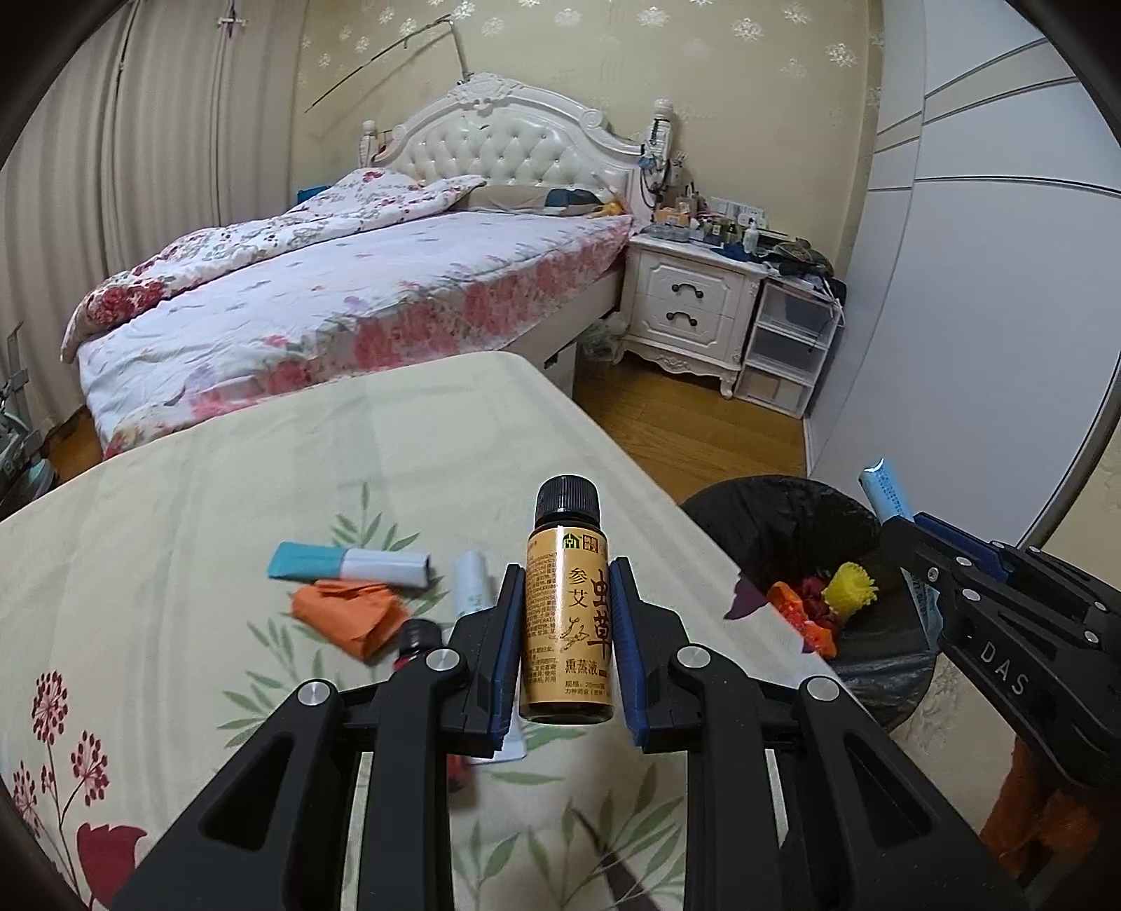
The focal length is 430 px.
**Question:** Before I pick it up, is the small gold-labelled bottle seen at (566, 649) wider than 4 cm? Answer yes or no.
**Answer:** no

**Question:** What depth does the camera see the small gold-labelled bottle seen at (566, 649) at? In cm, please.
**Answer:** approximately 9.2 cm

